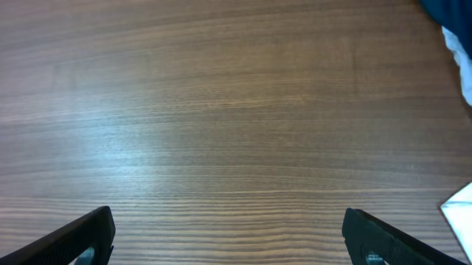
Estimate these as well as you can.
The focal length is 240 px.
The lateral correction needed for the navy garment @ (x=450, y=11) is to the right.
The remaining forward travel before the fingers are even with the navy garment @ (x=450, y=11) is 0.29 m.
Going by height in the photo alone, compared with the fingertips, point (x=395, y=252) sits lower.
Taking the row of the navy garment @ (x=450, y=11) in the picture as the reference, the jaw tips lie below it.
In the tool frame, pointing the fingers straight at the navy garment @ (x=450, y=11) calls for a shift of 0.29 m to the right and 0.09 m up.
